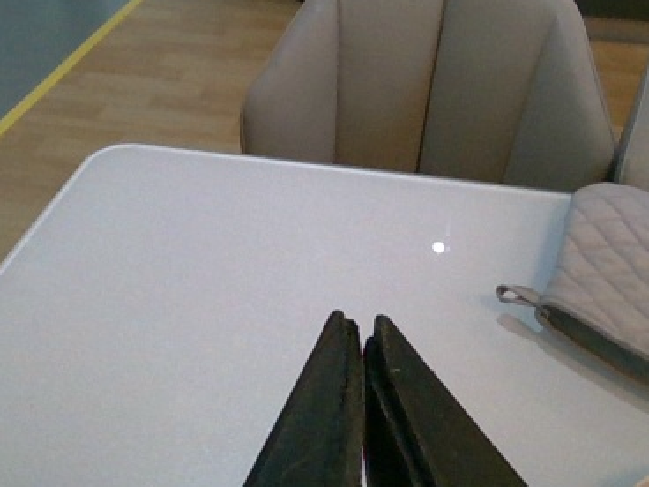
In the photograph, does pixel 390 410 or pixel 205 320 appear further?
pixel 205 320

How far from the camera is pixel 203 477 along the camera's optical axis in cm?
47.7

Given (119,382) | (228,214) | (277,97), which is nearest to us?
(119,382)

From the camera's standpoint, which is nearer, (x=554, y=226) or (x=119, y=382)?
(x=119, y=382)

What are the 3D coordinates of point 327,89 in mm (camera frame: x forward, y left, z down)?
(878, -3, -195)

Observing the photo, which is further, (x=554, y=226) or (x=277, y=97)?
(x=277, y=97)

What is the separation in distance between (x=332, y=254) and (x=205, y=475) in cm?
25.9

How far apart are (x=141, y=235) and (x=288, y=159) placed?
26.5 cm

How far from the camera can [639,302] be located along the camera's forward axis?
59.1 centimetres

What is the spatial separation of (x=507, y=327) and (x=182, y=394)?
0.895 ft

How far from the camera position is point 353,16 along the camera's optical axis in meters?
0.848

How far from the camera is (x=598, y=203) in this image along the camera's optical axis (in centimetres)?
70.9

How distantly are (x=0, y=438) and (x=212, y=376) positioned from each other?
6.08 inches

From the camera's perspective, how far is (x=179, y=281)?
63.4cm

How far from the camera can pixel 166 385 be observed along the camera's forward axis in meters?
0.538

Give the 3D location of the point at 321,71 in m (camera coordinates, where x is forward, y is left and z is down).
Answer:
(0.865, 0.004, -0.214)

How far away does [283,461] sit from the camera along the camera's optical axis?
0.072 metres

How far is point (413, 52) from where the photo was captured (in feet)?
2.848

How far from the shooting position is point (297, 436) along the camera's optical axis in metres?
0.075

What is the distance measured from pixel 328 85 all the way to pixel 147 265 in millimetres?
360

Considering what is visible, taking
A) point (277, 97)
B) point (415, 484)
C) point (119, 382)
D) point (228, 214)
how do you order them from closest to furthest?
point (415, 484) → point (119, 382) → point (228, 214) → point (277, 97)

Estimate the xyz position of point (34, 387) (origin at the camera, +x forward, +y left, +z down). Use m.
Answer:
(0.529, 0.219, 0.108)
